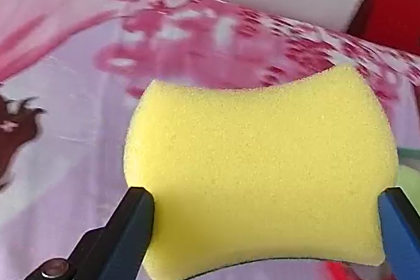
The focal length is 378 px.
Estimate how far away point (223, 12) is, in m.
0.400
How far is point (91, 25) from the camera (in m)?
0.324
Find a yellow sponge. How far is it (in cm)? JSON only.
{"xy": [261, 174], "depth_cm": 11.4}
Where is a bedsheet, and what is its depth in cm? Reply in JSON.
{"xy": [19, 54], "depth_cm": 27.5}
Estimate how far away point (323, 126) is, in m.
0.127
